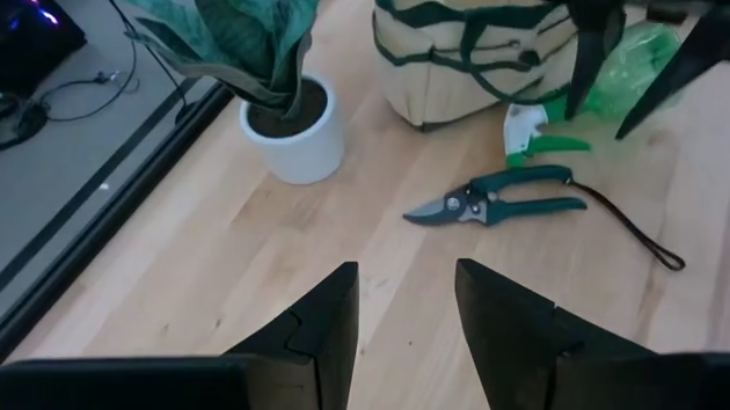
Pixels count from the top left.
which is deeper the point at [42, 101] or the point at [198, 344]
the point at [42, 101]
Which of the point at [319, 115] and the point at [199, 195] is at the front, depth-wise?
the point at [319, 115]
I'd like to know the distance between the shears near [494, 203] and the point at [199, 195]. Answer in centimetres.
31.2 cm
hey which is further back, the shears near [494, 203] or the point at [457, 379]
the shears near [494, 203]
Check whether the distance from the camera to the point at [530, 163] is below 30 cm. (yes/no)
no
